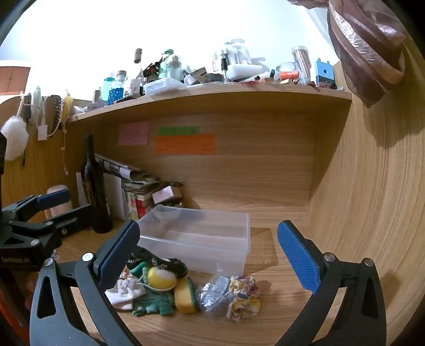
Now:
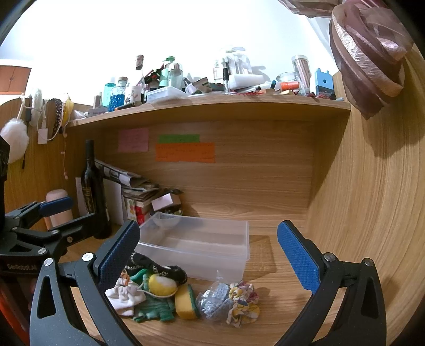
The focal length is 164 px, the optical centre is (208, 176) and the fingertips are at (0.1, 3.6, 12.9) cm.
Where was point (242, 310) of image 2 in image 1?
[242, 303]
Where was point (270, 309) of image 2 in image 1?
[271, 303]
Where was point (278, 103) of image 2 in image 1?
[278, 92]
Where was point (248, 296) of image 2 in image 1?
[249, 289]
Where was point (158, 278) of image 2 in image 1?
[158, 271]
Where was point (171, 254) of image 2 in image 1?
[171, 247]
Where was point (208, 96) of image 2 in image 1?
[207, 86]
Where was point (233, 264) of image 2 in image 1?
[233, 257]
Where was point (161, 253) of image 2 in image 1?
[161, 246]
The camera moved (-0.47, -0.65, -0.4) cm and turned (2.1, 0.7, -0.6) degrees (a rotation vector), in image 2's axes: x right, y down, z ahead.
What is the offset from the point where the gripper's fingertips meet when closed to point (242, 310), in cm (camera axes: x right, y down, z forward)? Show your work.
Match in image 1: (242, 303)
Lens distortion: too large to triangulate
Depth by eye ~ 17.0 cm
Right of the camera ~ 4.9 cm
Down from the camera ~ 18.9 cm
From the fingertips = (right, down, depth) - fingertips = (4.9, 18.9, 17.0) - (0.1, 3.6, 12.9) = (4.8, 15.3, 4.1) cm
Would the fingertips close on that exact spot? no
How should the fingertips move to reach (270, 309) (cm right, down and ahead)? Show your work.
Match in image 1: (271, 303)
Lens distortion: too large to triangulate
Depth by eye ~ 20.0 cm
Right of the camera ~ 10.8 cm
Down from the camera ~ 23.3 cm
From the fingertips = (right, down, depth) - fingertips = (10.8, 23.3, 20.0) - (0.1, 3.6, 12.9) = (10.7, 19.7, 7.1) cm
Would the fingertips close on that exact spot? no
